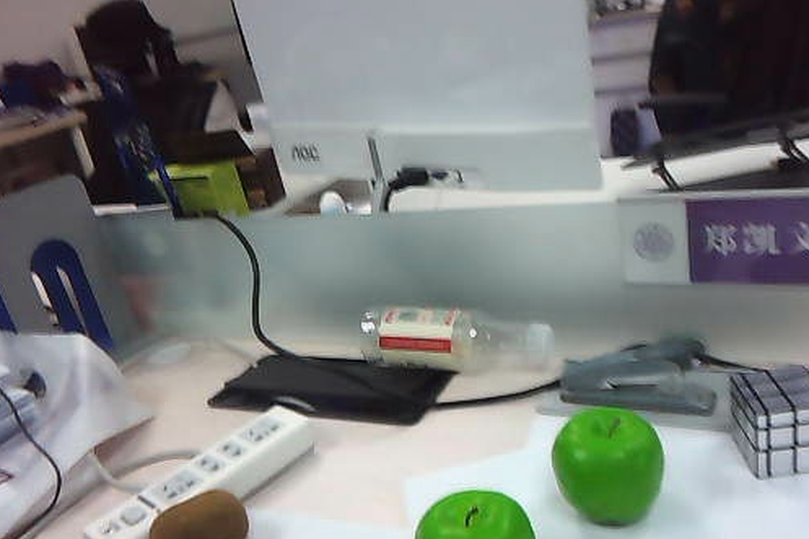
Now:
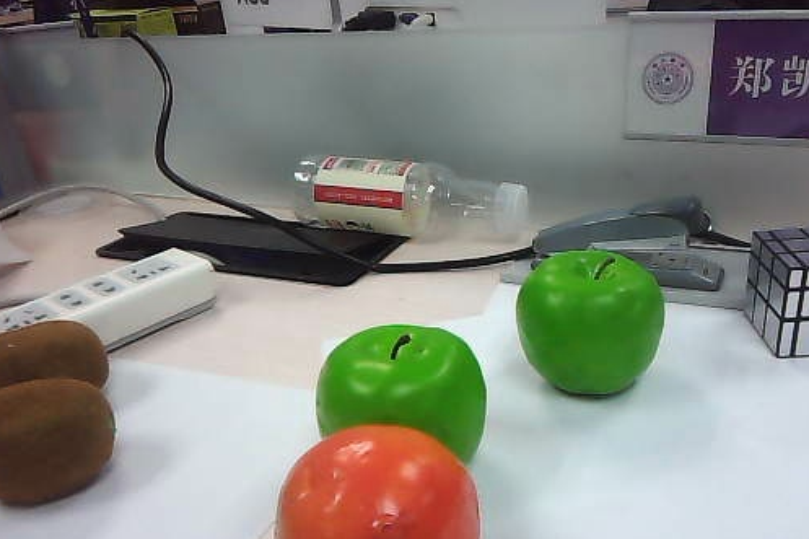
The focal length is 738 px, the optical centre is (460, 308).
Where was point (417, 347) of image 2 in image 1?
[483, 513]
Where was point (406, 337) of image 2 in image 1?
[474, 508]
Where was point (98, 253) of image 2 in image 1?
[209, 403]
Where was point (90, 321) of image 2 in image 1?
[230, 486]
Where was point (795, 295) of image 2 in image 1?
[763, 433]
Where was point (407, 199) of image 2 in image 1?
[455, 343]
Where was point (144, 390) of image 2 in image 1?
[274, 536]
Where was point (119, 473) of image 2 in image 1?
out of view
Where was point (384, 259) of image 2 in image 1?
[441, 396]
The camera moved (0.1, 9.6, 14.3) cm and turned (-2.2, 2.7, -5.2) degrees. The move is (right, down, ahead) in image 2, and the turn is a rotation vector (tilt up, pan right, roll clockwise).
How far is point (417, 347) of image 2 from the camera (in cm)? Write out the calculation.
Same point in image 1: (483, 513)
Lens distortion: small
Corrected for the turn = (483, 513) rotated by (2.2, -2.7, 5.2) degrees = (431, 483)
Disparity in y = 483 − 347 = 136 px
Pixels from centre = 483 − 308 = 175 px
Depth = (focal length × move down − pixels from centre × move ahead) / disparity = (738 × 9.6 − 175 × 14.3) / 136 = (7084.8 − 2502.5) / 136 = 4582.3 / 136 = 33.7 cm
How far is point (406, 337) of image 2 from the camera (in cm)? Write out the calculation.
Same point in image 1: (474, 508)
Lens distortion: small
Corrected for the turn = (474, 508) rotated by (2.2, -2.7, 5.2) degrees = (423, 477)
Disparity in y = 477 − 337 = 140 px
Pixels from centre = 477 − 308 = 169 px
Depth = (focal length × move down − pixels from centre × move ahead) / disparity = (738 × 9.6 − 169 × 14.3) / 140 = (7084.8 − 2416.7) / 140 = 4668.1 / 140 = 33.3 cm
